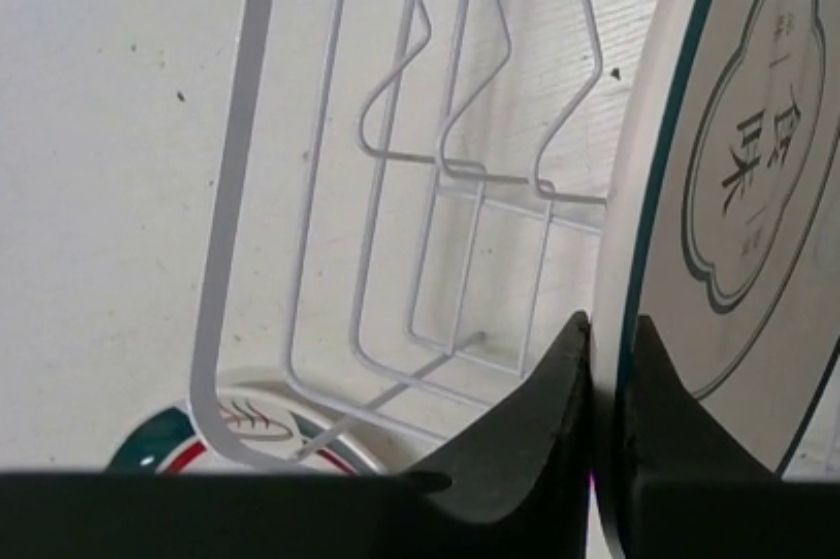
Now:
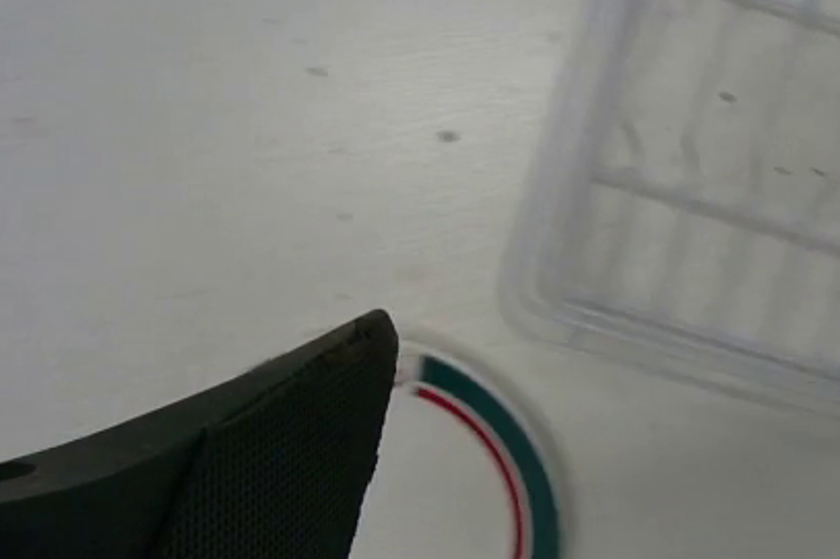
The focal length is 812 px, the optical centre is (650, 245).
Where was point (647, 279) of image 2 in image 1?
[536, 315]
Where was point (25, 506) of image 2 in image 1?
on the gripper
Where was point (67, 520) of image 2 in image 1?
on the gripper
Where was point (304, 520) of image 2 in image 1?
on the gripper
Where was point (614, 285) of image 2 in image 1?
[500, 323]
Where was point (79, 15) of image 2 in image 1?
out of view
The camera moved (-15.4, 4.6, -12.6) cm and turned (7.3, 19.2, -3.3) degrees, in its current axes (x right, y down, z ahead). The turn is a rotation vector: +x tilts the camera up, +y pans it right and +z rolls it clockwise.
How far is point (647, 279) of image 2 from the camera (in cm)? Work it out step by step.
In image 1: (536, 315)
Lens distortion: small
Without the rotation = (536, 315) rotated by (-7.3, -19.2, 3.3) degrees = (219, 420)
Disparity in x = 219 - 647 = -428 px
Pixels from centre = 219 - 650 = -431 px
Depth = (focal length · move right - pixels from centre · move ahead) / disparity = (812 · (-15.4) - (-431) · (-12.6)) / (-428) = (-12504.8 - 5430.6) / (-428) = -17935.4 / (-428) = 41.9 cm
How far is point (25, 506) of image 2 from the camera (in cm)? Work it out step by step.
In image 1: it moves with the camera, so can't triangulate
Depth ≈ 6.2 cm
